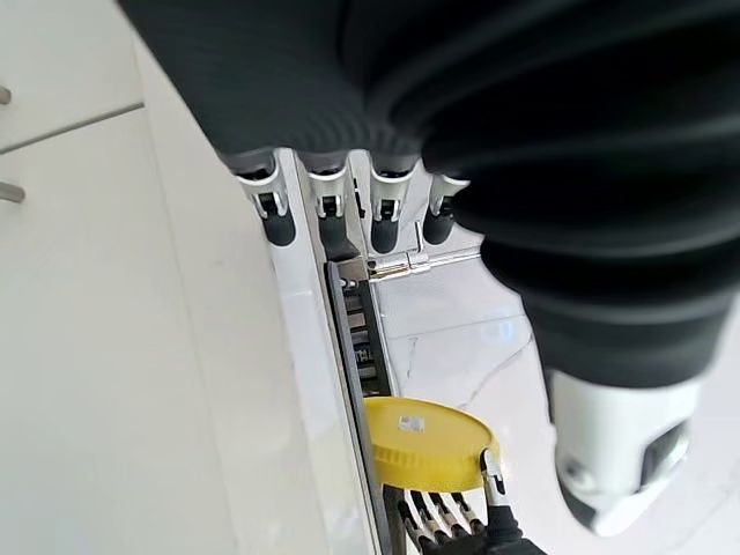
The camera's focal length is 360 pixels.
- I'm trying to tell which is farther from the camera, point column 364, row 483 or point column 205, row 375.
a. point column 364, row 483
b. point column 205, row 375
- a. point column 364, row 483
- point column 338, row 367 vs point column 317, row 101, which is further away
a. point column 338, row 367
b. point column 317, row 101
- a. point column 338, row 367
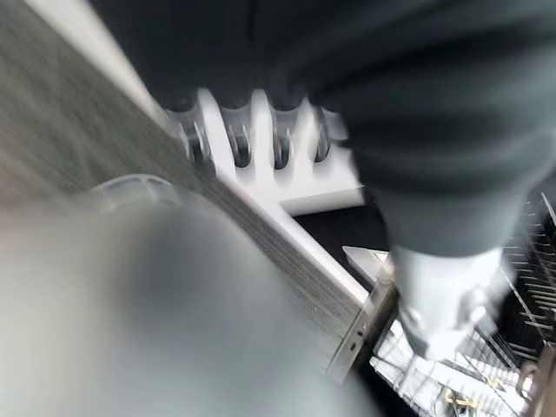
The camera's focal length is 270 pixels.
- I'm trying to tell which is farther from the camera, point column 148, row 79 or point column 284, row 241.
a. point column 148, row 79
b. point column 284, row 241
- b. point column 284, row 241
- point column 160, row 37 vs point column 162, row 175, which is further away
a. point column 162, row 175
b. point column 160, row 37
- a. point column 162, row 175
